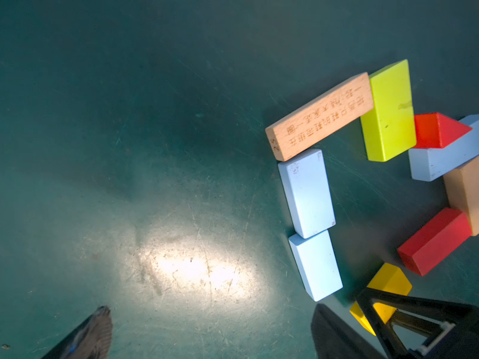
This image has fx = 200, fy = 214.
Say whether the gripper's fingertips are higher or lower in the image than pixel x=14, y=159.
The gripper's fingertips are lower in the image.

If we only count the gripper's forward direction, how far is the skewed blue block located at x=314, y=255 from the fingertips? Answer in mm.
About 63 millimeters.

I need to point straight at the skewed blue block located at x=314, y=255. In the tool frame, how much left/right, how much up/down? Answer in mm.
Go 84 millimeters right and 36 millimeters down.

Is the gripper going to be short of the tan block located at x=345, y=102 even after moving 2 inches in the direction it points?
yep

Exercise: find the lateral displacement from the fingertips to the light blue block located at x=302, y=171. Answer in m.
About 0.065 meters right.

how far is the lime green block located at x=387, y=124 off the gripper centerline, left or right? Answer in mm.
My estimate is 129 millimeters right.

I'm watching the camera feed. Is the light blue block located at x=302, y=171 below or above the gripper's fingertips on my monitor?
In the photo, the light blue block located at x=302, y=171 is above the gripper's fingertips.

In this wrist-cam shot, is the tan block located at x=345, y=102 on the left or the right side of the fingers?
It's right for the tan block located at x=345, y=102.

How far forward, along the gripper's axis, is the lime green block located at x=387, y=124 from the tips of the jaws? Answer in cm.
About 8.9 centimeters along the axis.

